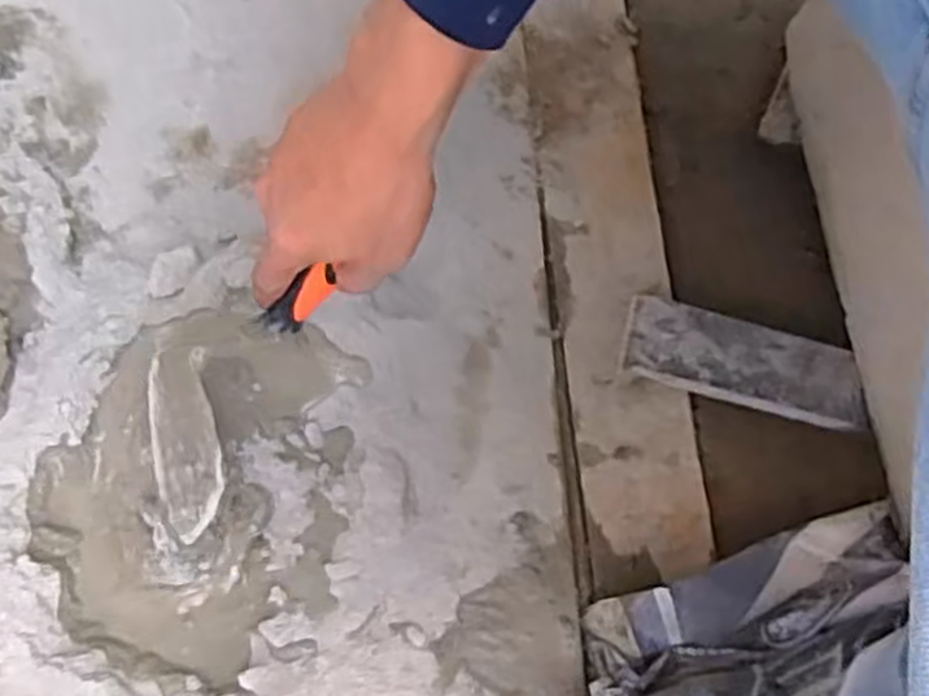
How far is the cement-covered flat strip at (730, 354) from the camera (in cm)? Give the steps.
Edge pixels: (624, 329), (863, 397)
Physical size ~ 16.8 cm
Apparent size = sqrt((863 - 624)**2 + (397 - 329)**2) = 248 px
Focal length ~ 920 px
Depth = focal length * physical size / apparent size = 920 * 16.8 / 248 = 62.3 cm
